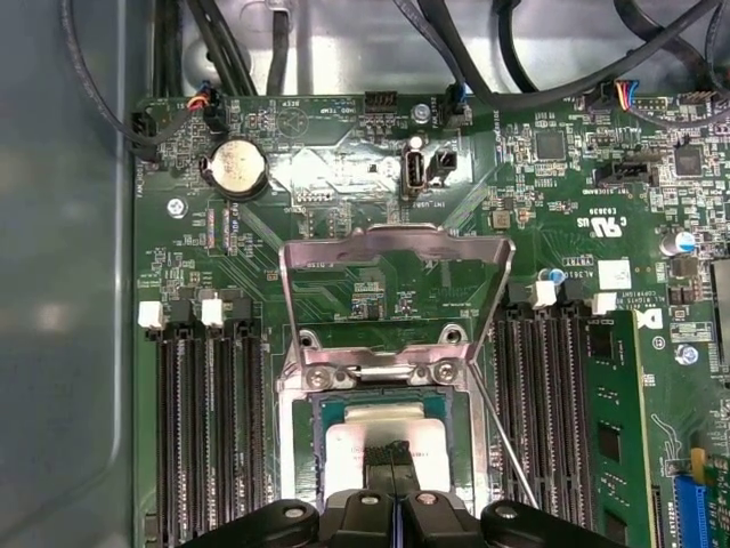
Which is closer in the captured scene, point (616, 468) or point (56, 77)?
point (56, 77)

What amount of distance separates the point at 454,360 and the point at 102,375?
0.122 m

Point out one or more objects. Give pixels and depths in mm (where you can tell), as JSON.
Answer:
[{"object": "thin shiny cpu cover", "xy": [394, 242]}, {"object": "flat pale cpu", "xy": [348, 446], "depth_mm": 158}]

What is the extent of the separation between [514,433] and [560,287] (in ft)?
0.185

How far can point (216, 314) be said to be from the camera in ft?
0.492

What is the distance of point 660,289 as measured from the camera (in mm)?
178

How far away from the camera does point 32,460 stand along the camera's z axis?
0.371ft

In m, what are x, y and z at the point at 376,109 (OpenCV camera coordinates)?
(0.006, -0.066, 0.176)

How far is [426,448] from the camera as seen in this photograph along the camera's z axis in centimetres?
16.0

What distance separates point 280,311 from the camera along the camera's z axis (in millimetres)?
169

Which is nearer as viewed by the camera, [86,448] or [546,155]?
[86,448]

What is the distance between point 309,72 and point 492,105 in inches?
3.12

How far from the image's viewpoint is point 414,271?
0.173 meters

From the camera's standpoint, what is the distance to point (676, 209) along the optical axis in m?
0.182

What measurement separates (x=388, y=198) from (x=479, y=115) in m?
0.050

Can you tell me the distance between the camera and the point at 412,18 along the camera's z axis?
0.125m

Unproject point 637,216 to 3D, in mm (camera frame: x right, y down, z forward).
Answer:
(110, -25, 180)

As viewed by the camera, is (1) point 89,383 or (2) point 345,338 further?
(2) point 345,338
